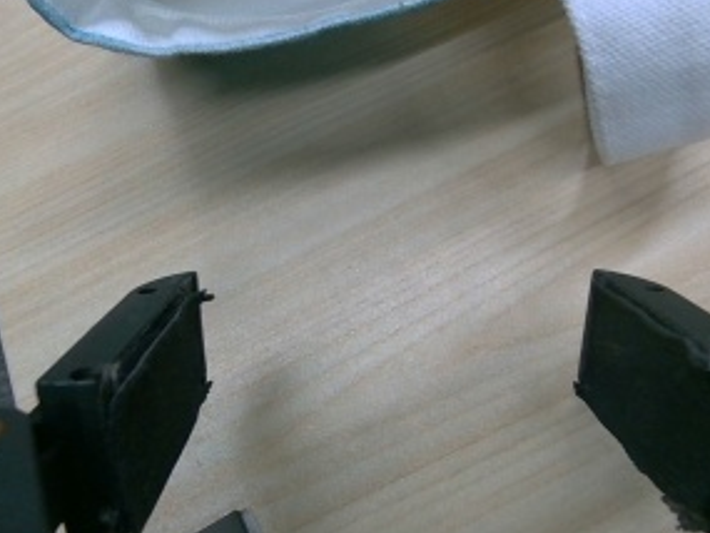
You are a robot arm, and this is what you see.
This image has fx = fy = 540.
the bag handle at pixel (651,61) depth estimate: 11.6 cm
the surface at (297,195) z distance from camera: 14.4 cm
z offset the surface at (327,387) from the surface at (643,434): 4.4 cm
